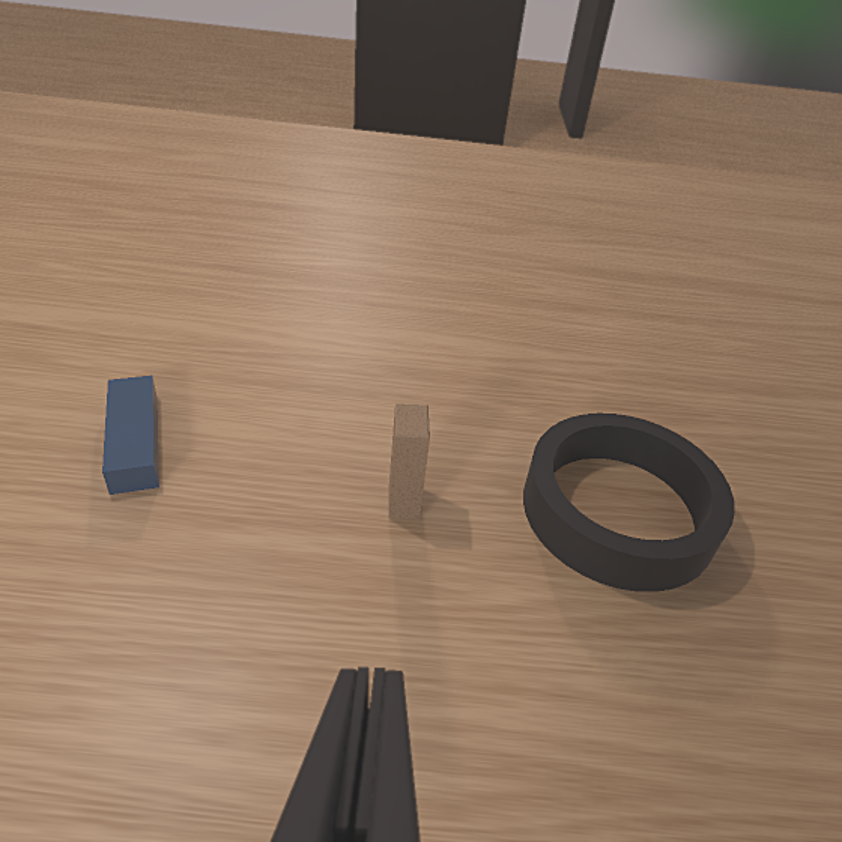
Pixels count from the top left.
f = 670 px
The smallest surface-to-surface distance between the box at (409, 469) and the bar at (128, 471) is 111 mm.
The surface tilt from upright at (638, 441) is 0°.
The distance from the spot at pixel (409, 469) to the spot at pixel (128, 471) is 132 mm.
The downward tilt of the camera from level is 41°.
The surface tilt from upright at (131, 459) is 89°.
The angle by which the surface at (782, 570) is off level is 0°.
